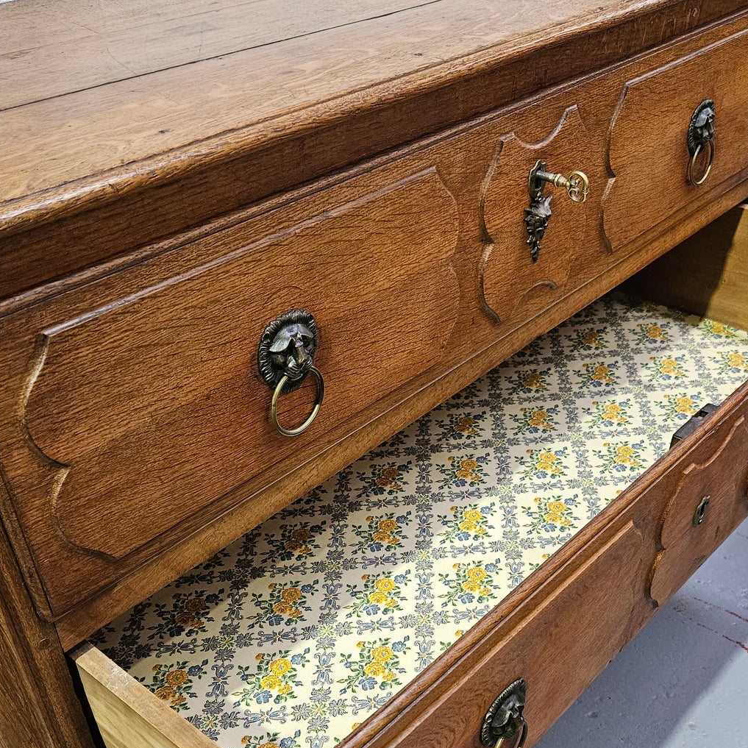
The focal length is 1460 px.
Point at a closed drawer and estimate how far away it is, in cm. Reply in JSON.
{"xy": [382, 298], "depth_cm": 127.8}
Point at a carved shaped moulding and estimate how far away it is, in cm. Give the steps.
Position in the image: (188, 369)
Edges: (5, 484), (456, 224)
Size in pixels = sqrt((456 - 5)**2 + (484 - 224)**2) = 521 px
Actual size ~ 41.0 cm
Depth = focal length * actual size / size in pixels = 1460 * 41.0 / 521 = 114.9 cm
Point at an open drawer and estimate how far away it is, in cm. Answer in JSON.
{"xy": [475, 576], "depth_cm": 149.0}
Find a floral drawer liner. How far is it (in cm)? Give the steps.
Position in the image: (423, 532)
Edges: (173, 708), (721, 326)
Size in pixels = sqrt((721 - 173)**2 + (708 - 326)**2) = 668 px
Actual size ~ 70.5 cm
Depth = focal length * actual size / size in pixels = 1460 * 70.5 / 668 = 154.1 cm
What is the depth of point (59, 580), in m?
1.127
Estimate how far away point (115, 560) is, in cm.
116.0
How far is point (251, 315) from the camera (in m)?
1.171
